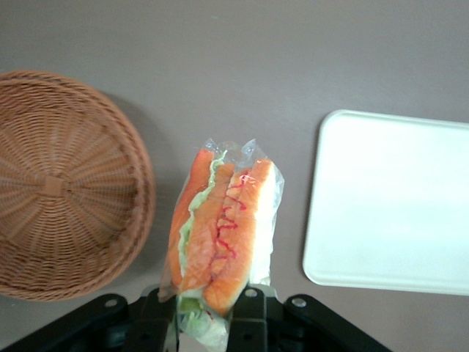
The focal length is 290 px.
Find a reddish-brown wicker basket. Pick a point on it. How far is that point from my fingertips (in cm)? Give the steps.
Where the fingertips would meet: pixel (215, 271), depth: about 16.3 cm
Reddish-brown wicker basket: pixel (77, 181), depth: about 39.2 cm
Forward = object depth - fingertip depth = 39.2 - 16.3 = 22.9 cm
Right of the fingertips: about -20.9 cm
Down from the fingertips: about -5.0 cm
Total distance = sqrt(forward^2 + right^2 + down^2) = sqrt(22.9^2 + (-20.9)^2 + (-5.0)^2) = 31.4 cm
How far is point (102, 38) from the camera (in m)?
0.388
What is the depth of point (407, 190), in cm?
43.5
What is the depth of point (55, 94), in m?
0.357
